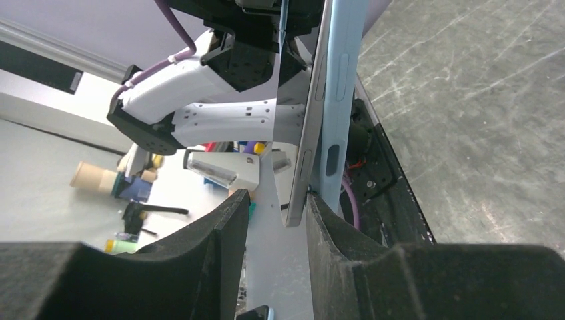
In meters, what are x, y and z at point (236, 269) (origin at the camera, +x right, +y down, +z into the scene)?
(-0.020, 0.042, 0.110)

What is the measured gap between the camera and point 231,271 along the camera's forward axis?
0.328 ft

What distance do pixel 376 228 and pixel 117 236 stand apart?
8.181ft

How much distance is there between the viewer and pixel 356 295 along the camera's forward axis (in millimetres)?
46

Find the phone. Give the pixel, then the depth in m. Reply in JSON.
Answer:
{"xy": [308, 140], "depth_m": 0.125}

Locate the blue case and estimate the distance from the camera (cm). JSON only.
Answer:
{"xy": [340, 100], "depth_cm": 11.5}

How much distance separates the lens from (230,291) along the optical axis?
0.099m

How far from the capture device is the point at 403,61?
0.482 meters

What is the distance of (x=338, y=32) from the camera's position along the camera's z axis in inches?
4.08

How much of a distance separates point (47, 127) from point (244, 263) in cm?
310.2

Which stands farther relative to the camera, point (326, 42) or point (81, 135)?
point (81, 135)

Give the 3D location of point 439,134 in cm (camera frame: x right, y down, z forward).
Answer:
(20.0, -3.2, 37.9)

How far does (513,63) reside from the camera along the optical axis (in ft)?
1.064

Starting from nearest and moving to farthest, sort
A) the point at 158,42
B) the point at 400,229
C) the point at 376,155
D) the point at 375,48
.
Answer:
the point at 400,229
the point at 376,155
the point at 375,48
the point at 158,42

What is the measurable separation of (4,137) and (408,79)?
348.4 centimetres

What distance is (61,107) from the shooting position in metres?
2.773

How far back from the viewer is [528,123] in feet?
0.962

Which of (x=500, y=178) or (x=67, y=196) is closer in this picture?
(x=500, y=178)

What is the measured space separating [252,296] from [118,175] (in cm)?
244.5
